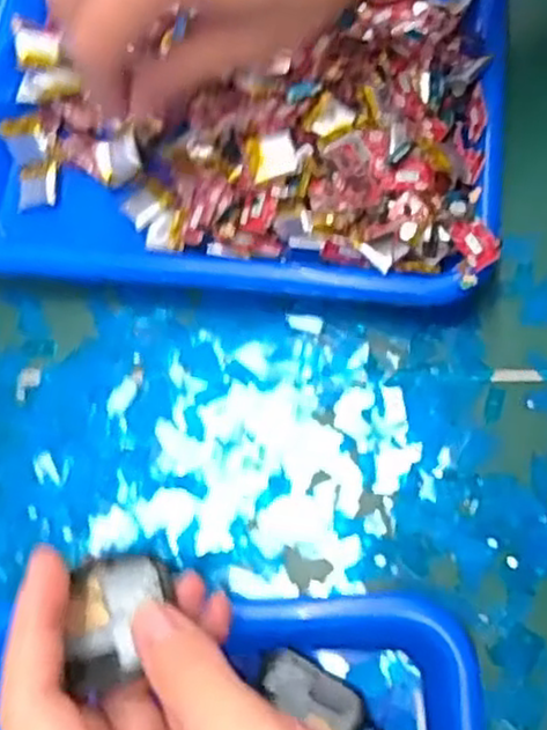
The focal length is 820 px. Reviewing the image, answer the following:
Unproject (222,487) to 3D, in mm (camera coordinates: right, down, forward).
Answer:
(-21, 51, 360)

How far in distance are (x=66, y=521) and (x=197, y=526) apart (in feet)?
0.18

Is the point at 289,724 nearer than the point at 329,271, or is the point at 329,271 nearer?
the point at 289,724

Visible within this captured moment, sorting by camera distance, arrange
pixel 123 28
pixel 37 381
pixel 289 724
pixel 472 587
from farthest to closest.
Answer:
1. pixel 37 381
2. pixel 472 587
3. pixel 123 28
4. pixel 289 724

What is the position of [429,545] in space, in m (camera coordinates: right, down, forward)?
(0.066, 0.075, 0.345)

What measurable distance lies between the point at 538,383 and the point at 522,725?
0.14 meters

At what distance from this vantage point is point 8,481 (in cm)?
36.9

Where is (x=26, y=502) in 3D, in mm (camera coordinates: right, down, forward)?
(-102, 57, 364)

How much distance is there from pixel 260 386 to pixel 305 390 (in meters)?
0.02

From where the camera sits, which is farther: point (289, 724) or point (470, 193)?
point (470, 193)

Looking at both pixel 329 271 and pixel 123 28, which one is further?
pixel 329 271

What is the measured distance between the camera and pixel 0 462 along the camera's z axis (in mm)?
371

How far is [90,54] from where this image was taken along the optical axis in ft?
0.98

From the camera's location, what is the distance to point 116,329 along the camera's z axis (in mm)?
385

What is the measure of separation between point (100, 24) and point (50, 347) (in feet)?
0.50

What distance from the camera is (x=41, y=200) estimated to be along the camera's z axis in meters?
0.39

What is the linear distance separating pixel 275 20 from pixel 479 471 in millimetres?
202

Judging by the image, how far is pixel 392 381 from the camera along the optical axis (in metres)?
0.36

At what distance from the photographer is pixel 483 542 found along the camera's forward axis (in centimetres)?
34.3

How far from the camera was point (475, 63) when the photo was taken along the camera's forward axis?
14.06 inches

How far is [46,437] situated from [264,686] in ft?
0.46

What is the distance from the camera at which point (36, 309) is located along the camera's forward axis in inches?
15.46

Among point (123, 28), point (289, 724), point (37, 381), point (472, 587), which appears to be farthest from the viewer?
point (37, 381)
